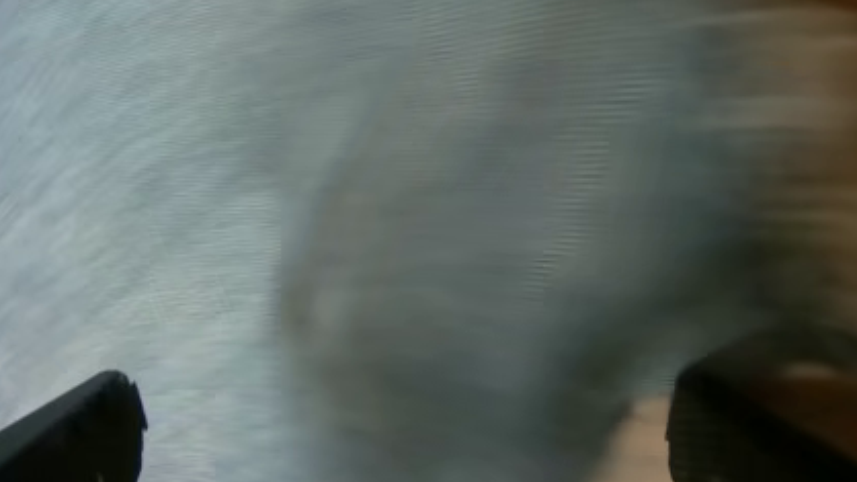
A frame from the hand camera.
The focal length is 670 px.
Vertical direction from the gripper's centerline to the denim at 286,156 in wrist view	up
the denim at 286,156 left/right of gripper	left
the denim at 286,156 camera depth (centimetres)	12.1
